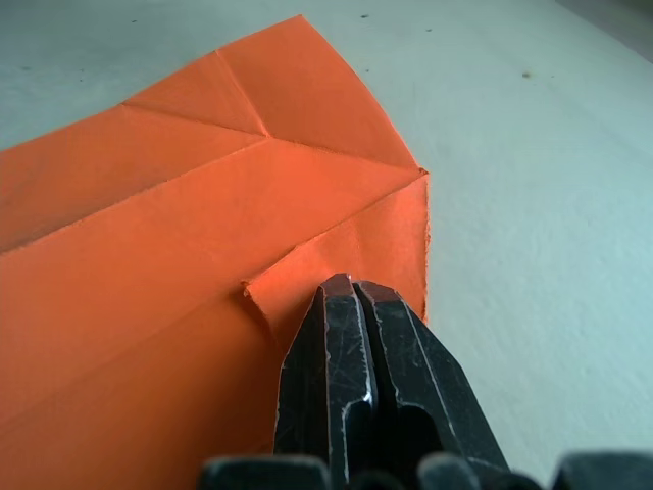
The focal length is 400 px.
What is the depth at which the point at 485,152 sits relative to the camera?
0.464 feet

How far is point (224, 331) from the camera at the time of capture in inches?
3.82

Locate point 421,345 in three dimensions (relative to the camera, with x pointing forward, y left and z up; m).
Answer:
(0.069, -0.016, -0.018)

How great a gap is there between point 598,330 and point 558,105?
3.69 inches

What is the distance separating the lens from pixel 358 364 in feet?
0.207

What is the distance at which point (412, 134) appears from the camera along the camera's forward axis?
143mm

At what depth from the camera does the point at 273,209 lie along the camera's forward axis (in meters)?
0.119

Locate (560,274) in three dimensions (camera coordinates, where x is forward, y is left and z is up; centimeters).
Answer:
(11.7, -6.9, -1.0)

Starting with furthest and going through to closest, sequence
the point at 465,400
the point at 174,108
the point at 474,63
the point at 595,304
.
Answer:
the point at 474,63, the point at 174,108, the point at 595,304, the point at 465,400

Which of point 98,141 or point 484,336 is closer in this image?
point 484,336

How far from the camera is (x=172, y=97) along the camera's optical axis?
14.2 cm

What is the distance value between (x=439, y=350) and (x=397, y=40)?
0.150m

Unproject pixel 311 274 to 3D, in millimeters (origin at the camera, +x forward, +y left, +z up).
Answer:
(108, 4, -9)

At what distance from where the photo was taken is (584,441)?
9.3 cm

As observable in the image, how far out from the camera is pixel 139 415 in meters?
0.087

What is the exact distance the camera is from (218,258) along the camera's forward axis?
10.8 centimetres

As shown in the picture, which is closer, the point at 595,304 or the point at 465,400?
the point at 465,400

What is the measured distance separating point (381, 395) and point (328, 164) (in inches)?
3.32

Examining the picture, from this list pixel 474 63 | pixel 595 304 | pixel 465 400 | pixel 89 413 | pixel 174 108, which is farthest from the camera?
pixel 474 63

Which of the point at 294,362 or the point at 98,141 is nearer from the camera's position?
the point at 294,362

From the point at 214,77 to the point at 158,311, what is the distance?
0.094 m

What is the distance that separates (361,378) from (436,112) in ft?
0.390
